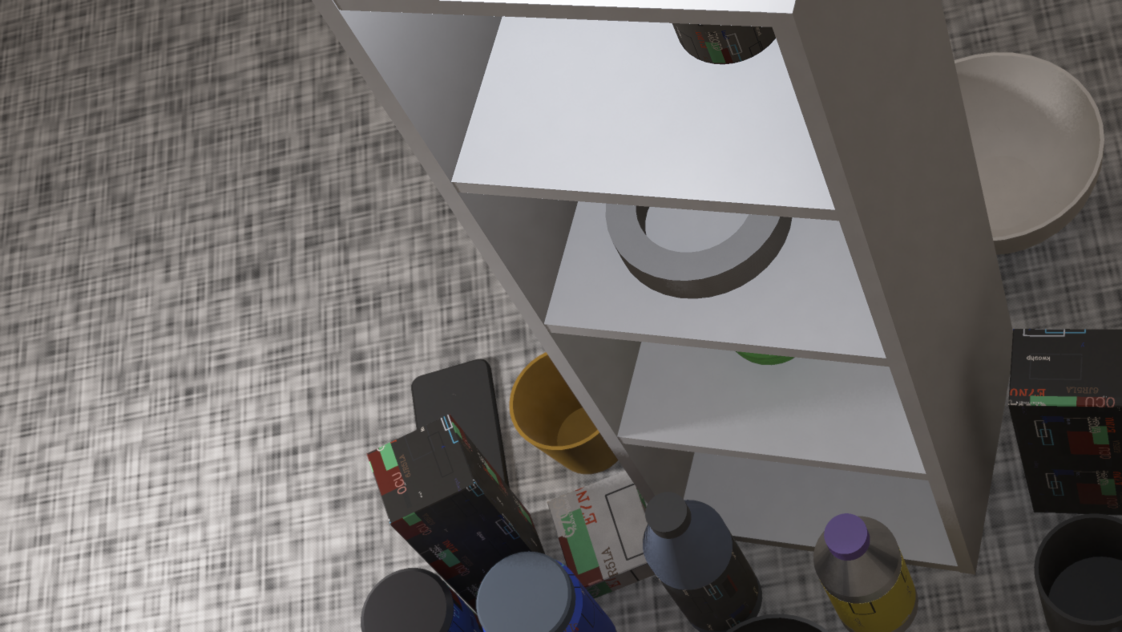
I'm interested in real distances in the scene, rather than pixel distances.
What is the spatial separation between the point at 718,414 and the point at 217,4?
2.720ft

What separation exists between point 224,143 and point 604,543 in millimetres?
597

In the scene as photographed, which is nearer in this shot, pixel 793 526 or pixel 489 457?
pixel 793 526

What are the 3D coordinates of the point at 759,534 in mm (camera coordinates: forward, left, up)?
(1541, -153, -169)

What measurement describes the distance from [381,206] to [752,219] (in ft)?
2.113

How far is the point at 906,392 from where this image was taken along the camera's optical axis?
1.223 metres

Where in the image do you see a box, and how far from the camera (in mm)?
(603,533), 1563 mm

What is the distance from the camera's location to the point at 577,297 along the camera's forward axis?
4.167 ft

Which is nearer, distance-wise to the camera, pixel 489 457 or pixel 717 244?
pixel 717 244

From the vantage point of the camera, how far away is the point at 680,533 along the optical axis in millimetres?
1389

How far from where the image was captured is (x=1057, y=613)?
4.518 ft

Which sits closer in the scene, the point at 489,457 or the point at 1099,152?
the point at 1099,152

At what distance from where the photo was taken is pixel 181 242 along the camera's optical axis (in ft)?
6.093

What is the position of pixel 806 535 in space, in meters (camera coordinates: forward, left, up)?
(1.530, -0.188, -0.168)

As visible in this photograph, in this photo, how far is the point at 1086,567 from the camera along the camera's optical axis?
57.58 inches

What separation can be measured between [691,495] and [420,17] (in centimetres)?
61.7

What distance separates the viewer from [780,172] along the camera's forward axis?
106.0cm

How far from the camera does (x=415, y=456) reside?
1.448 m
